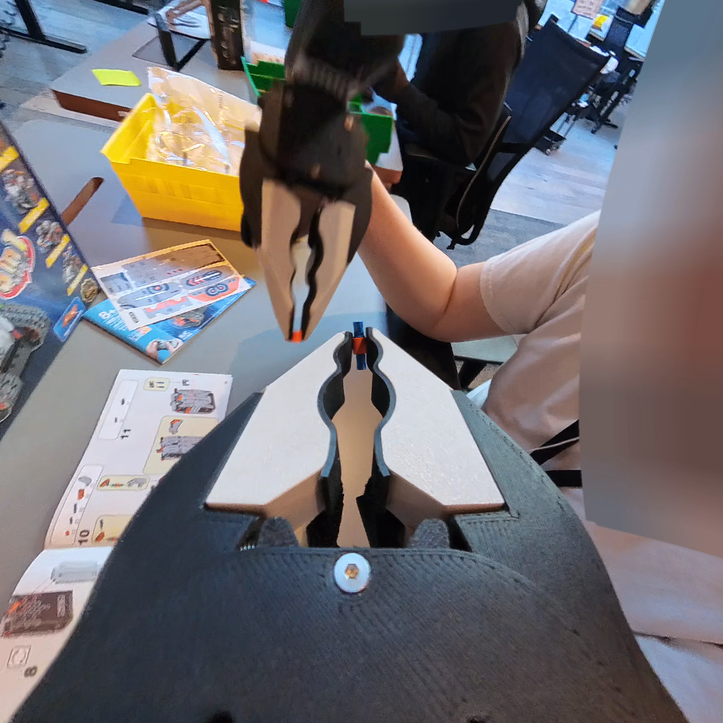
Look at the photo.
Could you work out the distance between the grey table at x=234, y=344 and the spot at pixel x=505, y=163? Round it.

Approximately 116 centimetres.

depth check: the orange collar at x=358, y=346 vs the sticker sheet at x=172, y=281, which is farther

the sticker sheet

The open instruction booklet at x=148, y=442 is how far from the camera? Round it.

Depth: 33 centimetres.

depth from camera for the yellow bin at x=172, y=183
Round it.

45 centimetres.

